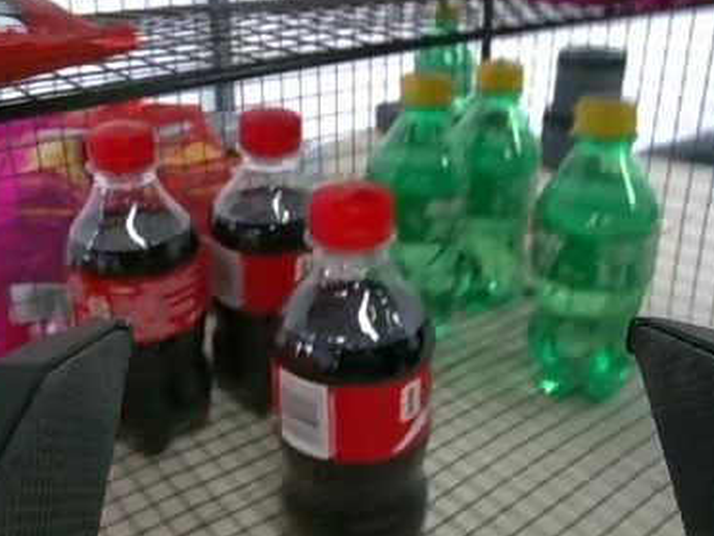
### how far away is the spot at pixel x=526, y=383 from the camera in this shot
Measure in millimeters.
431 mm

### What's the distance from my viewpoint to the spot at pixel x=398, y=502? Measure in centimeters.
28.9 cm

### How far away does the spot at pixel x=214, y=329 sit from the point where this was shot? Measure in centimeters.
38.7 cm

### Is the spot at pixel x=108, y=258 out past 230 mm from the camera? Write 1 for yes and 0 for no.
1

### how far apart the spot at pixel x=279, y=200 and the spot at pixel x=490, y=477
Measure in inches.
6.5 in

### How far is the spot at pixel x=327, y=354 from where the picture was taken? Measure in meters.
0.262 m

